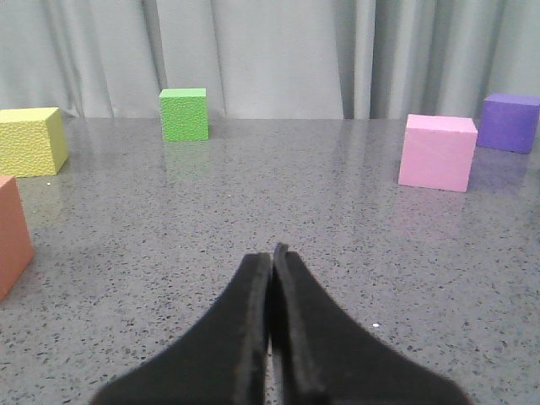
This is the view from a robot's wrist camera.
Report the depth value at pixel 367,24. 64.0 centimetres
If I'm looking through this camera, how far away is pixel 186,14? 61.6 centimetres
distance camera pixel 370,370 6.3 centimetres
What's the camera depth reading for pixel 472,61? 66.0 centimetres
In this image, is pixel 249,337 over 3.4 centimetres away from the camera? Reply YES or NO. YES
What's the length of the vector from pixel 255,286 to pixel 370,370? 3.8 centimetres
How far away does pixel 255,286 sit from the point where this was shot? 9.6 centimetres
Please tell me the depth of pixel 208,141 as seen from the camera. 57.1 centimetres
